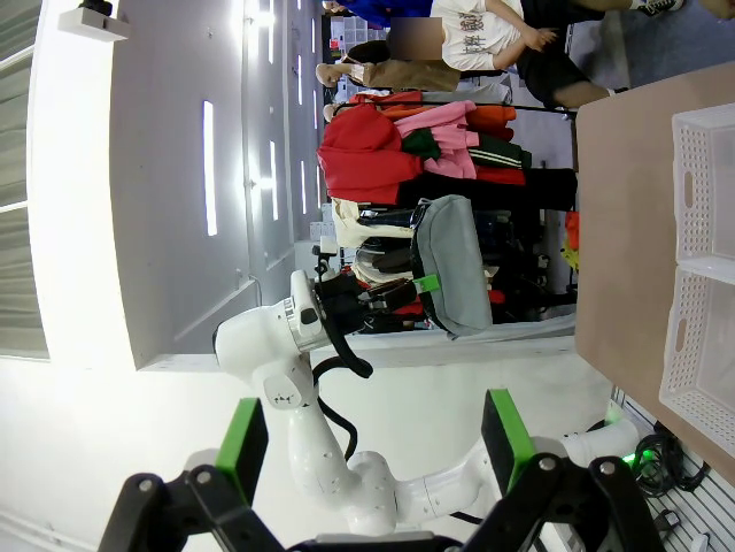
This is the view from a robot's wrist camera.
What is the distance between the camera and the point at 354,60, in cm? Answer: 262.4 centimeters
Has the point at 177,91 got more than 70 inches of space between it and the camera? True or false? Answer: True
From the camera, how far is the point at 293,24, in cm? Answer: 519.6 centimeters
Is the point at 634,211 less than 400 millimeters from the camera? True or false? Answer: False
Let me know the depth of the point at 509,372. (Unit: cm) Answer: 190.2 centimeters
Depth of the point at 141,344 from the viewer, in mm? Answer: 1956 millimeters
